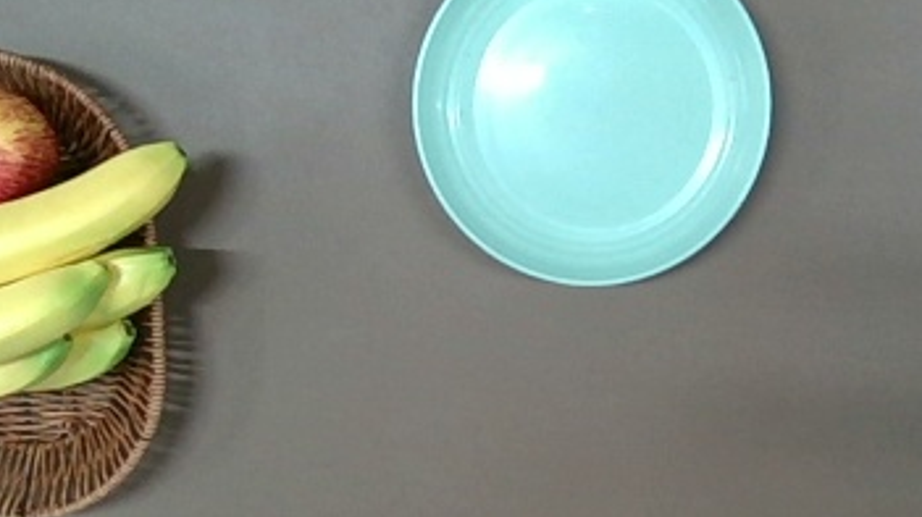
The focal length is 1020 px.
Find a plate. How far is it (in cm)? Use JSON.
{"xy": [589, 85], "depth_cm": 57.8}
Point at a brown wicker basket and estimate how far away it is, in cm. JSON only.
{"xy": [24, 457], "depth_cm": 62.1}
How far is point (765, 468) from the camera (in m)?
0.61
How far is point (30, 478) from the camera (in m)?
0.62
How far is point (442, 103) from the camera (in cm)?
57.1
